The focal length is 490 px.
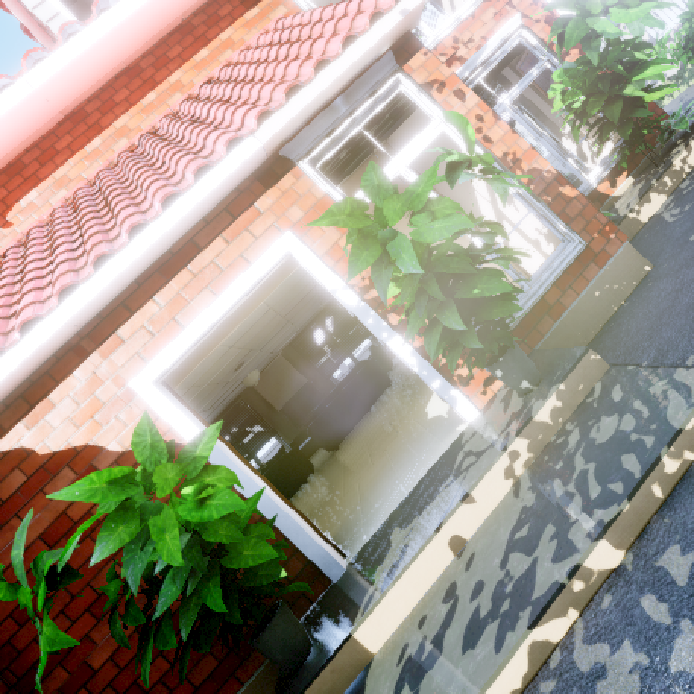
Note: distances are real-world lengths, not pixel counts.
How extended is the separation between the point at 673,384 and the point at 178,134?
5.09m

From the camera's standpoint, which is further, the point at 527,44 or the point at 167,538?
the point at 527,44

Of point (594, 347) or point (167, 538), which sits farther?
point (594, 347)

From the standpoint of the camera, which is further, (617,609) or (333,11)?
(333,11)

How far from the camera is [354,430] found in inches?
402

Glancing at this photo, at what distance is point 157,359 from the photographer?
408cm

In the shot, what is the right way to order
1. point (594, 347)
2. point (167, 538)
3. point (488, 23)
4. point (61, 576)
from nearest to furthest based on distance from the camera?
point (167, 538), point (61, 576), point (594, 347), point (488, 23)

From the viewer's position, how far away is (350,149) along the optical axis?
4.31m

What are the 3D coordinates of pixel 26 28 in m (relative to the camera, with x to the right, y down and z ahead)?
(-4.88, -4.94, 7.57)

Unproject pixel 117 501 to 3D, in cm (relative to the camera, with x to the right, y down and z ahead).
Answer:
(-115, 77, 275)

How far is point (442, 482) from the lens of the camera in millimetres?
3617

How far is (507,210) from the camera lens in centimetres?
527

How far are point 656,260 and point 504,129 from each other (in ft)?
6.17

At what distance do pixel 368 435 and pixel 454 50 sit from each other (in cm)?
603

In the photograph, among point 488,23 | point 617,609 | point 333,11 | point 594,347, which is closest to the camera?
point 617,609

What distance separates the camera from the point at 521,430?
3.13 meters

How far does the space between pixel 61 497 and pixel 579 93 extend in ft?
20.8

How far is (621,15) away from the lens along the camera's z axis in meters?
4.48

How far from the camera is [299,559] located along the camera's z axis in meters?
4.08

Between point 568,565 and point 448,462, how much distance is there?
169 cm

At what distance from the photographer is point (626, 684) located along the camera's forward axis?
1.72 m

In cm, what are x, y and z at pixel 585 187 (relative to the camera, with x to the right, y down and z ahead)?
(334, -223, 627)

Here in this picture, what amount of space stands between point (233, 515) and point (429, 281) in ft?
5.96
